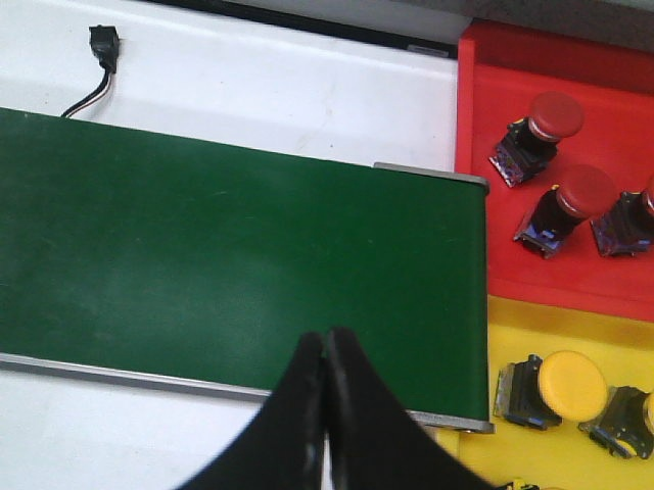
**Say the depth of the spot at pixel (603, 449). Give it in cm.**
33.9 cm

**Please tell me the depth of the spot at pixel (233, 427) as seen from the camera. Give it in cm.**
32.4 cm

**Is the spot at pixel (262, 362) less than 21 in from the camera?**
Yep

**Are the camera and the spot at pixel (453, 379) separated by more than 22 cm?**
Yep

